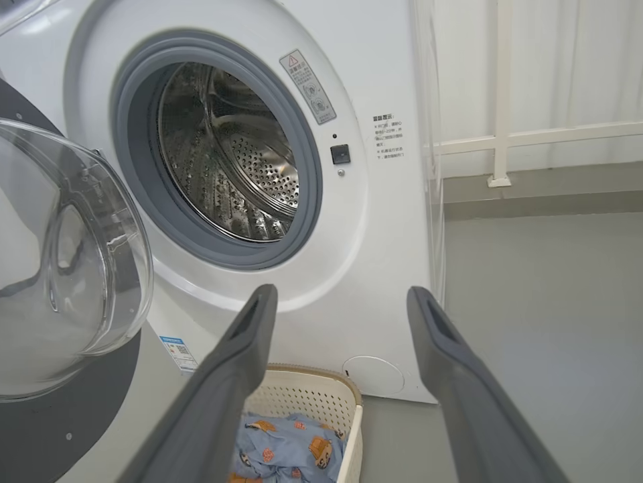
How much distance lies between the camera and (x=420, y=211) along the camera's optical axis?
37.5cm

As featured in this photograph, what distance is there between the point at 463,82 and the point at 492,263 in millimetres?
591

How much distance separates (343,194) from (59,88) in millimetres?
424

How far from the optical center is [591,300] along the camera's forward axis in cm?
67.7

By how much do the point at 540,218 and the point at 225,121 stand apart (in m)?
0.96

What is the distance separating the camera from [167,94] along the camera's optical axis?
505 mm

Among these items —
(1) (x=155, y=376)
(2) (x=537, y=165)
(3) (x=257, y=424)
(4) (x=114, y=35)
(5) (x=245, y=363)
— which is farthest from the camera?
(2) (x=537, y=165)

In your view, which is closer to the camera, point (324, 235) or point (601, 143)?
point (324, 235)

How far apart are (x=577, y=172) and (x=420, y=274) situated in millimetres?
1025

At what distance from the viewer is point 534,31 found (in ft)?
3.01

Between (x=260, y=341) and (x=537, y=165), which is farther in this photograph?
(x=537, y=165)

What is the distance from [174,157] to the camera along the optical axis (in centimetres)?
58.5

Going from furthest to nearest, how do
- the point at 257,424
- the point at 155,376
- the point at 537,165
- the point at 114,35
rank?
the point at 537,165 > the point at 155,376 > the point at 257,424 > the point at 114,35

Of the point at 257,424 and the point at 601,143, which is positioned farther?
the point at 601,143

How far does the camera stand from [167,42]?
38.3 centimetres

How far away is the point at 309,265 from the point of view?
1.623 ft

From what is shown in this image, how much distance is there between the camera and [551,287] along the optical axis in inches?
29.11

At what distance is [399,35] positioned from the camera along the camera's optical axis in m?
0.30

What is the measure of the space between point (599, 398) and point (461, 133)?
0.87 meters

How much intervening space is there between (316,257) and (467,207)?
76.9 cm

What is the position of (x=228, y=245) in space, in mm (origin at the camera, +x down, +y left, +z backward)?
(7, 157, -566)

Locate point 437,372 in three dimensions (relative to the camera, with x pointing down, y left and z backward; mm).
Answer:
(32, -28, -79)

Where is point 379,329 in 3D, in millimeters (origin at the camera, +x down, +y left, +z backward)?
(130, -86, -488)
